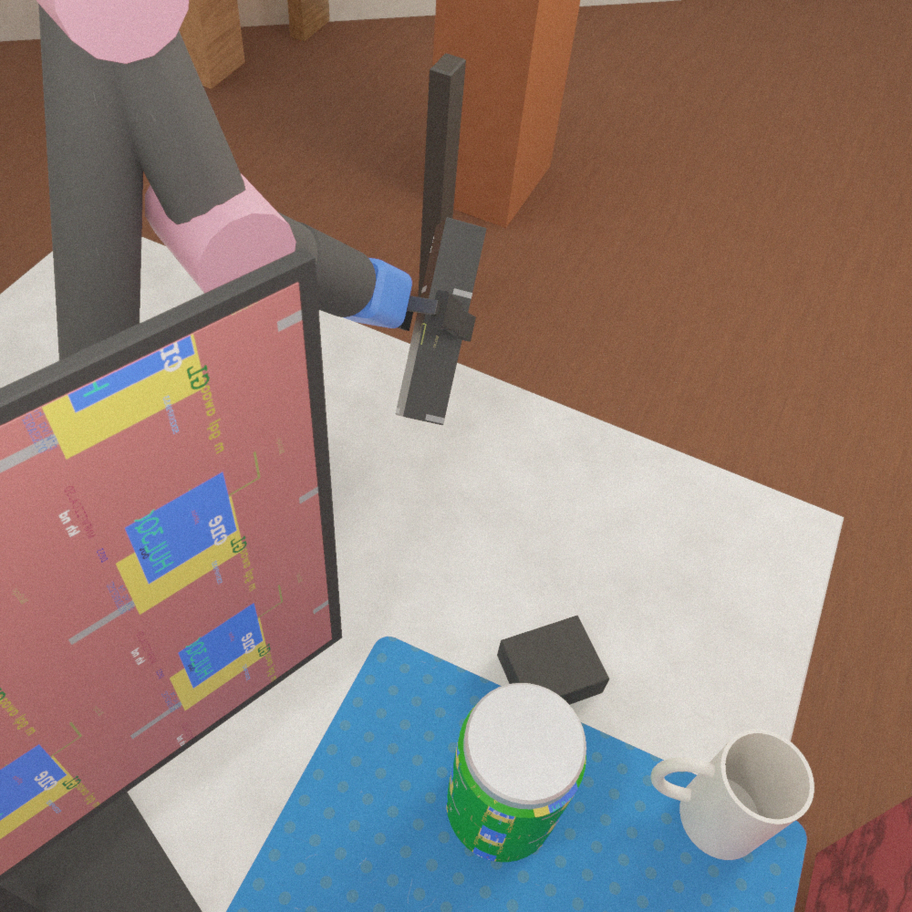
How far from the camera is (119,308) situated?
0.554 metres

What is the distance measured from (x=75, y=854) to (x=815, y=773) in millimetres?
1364

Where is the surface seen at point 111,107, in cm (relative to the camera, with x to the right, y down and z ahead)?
(-18.1, -18.4, 46.1)

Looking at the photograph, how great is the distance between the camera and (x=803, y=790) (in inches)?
24.65

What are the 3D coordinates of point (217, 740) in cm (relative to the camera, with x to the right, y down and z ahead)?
(-19.4, 23.1, 71.3)

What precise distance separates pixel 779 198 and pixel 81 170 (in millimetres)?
2547

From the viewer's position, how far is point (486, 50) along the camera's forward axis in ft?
6.906

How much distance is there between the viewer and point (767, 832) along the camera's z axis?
0.618 metres

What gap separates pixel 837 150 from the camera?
283.1cm

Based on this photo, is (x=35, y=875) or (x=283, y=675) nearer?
(x=283, y=675)

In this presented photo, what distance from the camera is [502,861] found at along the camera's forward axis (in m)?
0.664

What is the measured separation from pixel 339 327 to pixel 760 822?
0.661 meters

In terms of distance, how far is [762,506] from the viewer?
35.20 inches

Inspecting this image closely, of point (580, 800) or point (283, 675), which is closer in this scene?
point (283, 675)

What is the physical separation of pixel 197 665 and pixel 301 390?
0.652 feet

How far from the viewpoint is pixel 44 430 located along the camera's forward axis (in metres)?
0.311

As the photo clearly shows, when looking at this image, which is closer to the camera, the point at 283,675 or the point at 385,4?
the point at 283,675
